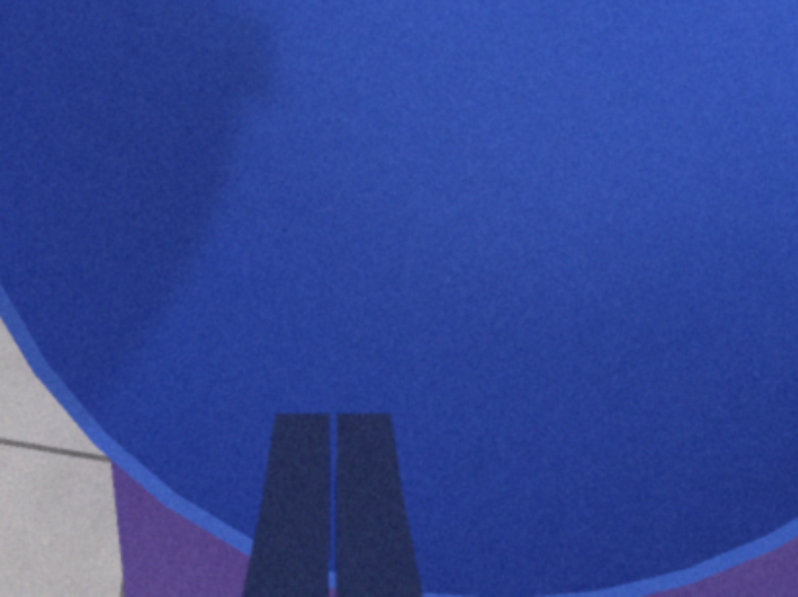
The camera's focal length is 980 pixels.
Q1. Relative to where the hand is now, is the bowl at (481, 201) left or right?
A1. Right

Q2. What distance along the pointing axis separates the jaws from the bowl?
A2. 10.1 cm

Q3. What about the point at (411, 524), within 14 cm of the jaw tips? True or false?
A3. True

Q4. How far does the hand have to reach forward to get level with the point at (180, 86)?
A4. 10.6 cm

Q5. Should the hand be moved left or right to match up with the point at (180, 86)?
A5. Left

